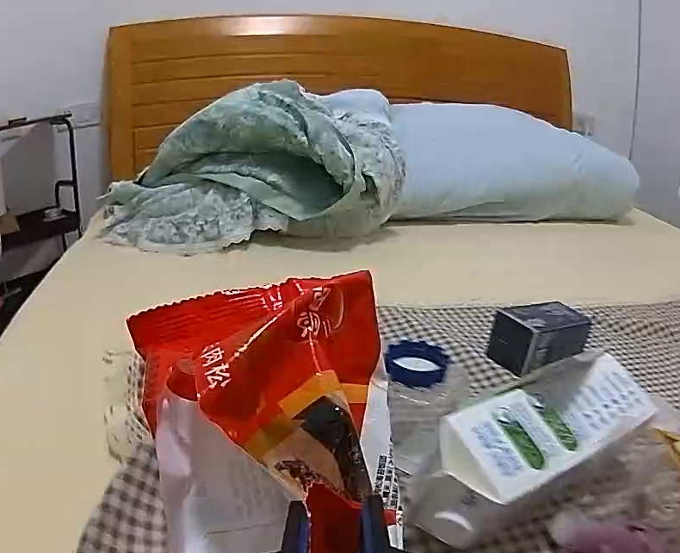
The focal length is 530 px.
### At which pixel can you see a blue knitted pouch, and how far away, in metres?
Blue knitted pouch not visible

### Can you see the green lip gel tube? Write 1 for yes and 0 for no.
0

### Camera-to-spot at pixel (459, 477) range?
0.28 m

